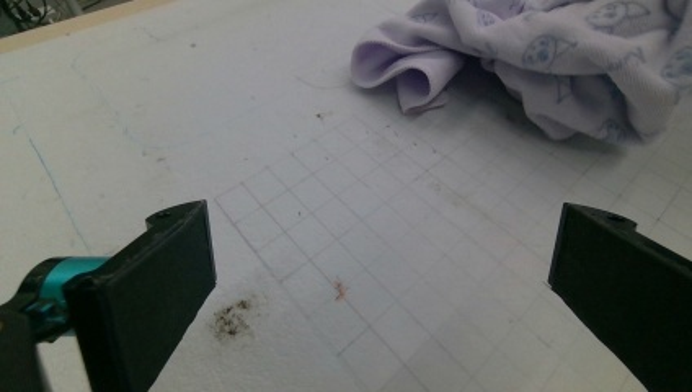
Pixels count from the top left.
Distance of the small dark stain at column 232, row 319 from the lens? Approximately 6.9 in.
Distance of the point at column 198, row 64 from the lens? Approximately 12.0 in.
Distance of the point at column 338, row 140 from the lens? Approximately 9.9 in.
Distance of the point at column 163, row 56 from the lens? Approximately 12.2 in.
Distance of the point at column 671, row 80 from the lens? Approximately 7.9 in.
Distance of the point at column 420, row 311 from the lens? Approximately 7.0 in.
